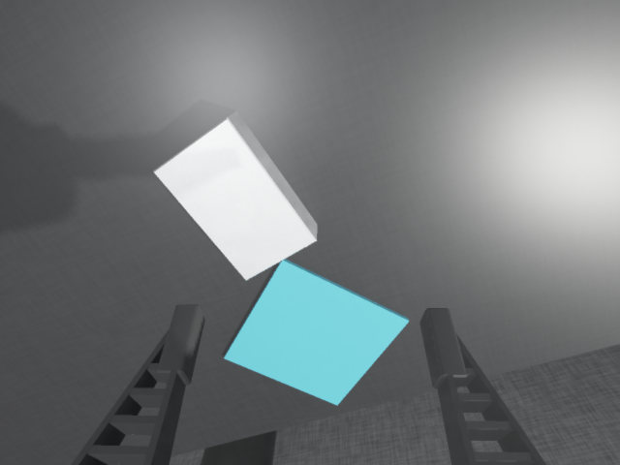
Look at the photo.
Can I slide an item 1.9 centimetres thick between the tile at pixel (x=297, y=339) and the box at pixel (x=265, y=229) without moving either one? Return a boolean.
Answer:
false
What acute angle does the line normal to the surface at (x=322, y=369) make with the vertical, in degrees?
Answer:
0 deg
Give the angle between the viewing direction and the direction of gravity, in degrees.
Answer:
26 deg
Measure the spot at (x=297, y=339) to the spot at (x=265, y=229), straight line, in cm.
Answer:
10.8 centimetres
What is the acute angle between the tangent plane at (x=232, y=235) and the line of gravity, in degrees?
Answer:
90 deg
